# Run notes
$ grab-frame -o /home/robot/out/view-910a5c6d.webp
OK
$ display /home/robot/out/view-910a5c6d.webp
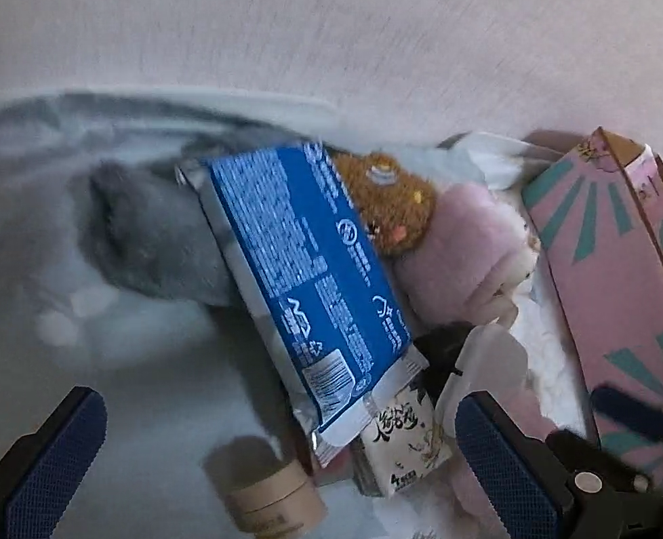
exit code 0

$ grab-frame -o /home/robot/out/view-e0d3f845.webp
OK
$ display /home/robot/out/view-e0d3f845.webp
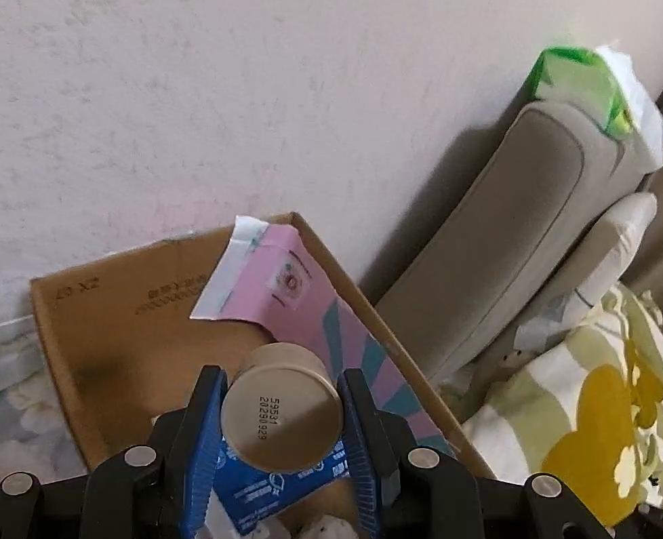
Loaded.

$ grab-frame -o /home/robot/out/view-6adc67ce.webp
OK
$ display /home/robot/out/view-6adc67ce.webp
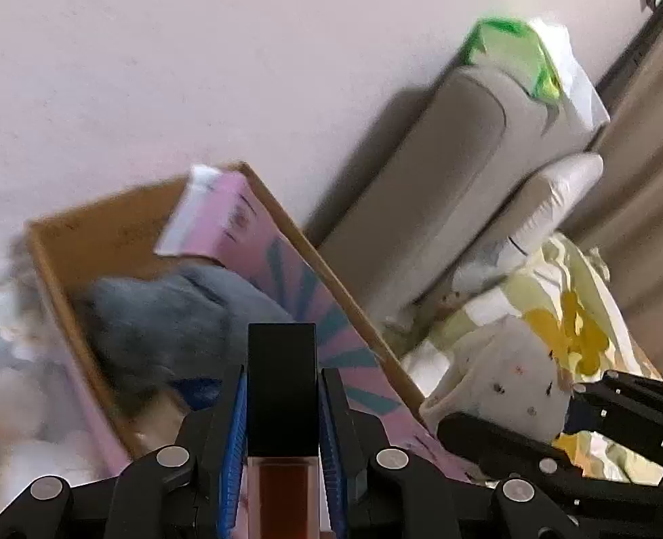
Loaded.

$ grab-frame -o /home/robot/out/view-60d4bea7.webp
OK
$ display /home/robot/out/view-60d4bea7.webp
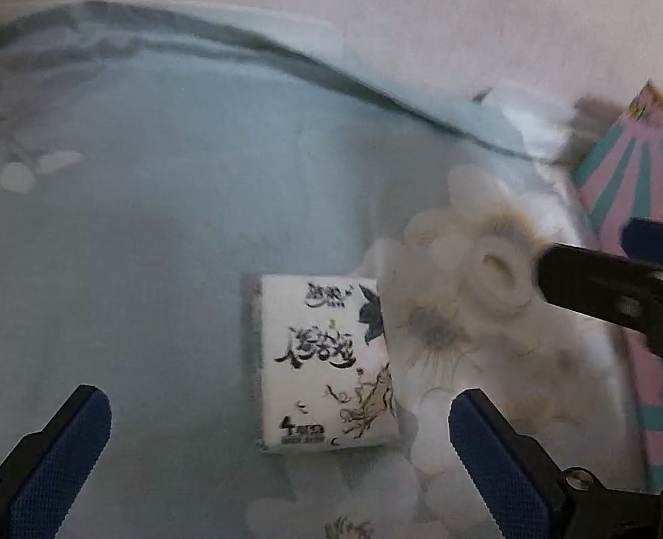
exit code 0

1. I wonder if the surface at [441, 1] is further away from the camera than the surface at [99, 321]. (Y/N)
Y
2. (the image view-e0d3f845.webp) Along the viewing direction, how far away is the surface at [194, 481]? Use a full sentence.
The range from the camera to the surface at [194, 481] is 7.5 cm.
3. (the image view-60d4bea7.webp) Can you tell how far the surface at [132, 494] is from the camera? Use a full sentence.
The distance from the camera to the surface at [132, 494] comes out to 10.2 cm.
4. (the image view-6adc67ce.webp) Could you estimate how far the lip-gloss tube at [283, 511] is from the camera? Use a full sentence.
Measured from the camera, the lip-gloss tube at [283, 511] is 9.8 cm away.
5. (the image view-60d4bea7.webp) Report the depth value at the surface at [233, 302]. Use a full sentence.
The depth at the surface at [233, 302] is 14.4 cm.
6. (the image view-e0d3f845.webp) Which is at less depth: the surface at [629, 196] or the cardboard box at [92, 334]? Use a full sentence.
The nearer to the camera, of the surface at [629, 196] and the cardboard box at [92, 334], is the cardboard box at [92, 334].
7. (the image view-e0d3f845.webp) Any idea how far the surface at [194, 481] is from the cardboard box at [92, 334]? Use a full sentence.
Measured in 3D, the distance from the surface at [194, 481] to the cardboard box at [92, 334] is 19.7 cm.
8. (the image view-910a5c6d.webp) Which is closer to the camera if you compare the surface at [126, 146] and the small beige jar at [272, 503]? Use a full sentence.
Weighing the surface at [126, 146] against the small beige jar at [272, 503] for camera distance, the nearer is the small beige jar at [272, 503].
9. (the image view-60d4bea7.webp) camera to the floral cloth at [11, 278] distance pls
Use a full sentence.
From the lens, the floral cloth at [11, 278] is about 12.1 cm away.
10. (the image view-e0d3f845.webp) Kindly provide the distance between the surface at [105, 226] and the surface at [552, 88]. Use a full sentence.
The Euclidean distance from the surface at [105, 226] to the surface at [552, 88] measures 45.7 cm.
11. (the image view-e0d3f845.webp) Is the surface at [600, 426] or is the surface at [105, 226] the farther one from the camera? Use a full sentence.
Out of the surface at [600, 426] and the surface at [105, 226], the one further from the camera is the surface at [600, 426].
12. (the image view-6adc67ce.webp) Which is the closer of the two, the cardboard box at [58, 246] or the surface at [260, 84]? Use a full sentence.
Checking the cardboard box at [58, 246] against the surface at [260, 84], the one with less depth is the cardboard box at [58, 246].
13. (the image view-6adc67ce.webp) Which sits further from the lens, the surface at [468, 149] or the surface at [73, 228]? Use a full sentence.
Of the surface at [73, 228] and the surface at [468, 149], the one with the larger depth is the surface at [468, 149].
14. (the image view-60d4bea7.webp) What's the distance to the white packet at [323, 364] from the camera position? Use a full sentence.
Along the camera's viewing axis, the white packet at [323, 364] is 14.1 cm out.
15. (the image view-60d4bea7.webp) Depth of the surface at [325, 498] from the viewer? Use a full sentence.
Looking through the camera, the surface at [325, 498] is about 11.9 cm away.
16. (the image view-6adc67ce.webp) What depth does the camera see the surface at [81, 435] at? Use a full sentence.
The distance from the camera to the surface at [81, 435] is 23.1 cm.
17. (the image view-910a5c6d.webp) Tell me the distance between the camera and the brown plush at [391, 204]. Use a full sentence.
The photo places the brown plush at [391, 204] at a depth of 23.7 cm.
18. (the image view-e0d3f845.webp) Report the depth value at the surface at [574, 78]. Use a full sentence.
The depth at the surface at [574, 78] is 37.7 cm.
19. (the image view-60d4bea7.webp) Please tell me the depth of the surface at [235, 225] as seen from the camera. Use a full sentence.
The distance between the lens and the surface at [235, 225] is 16.0 cm.
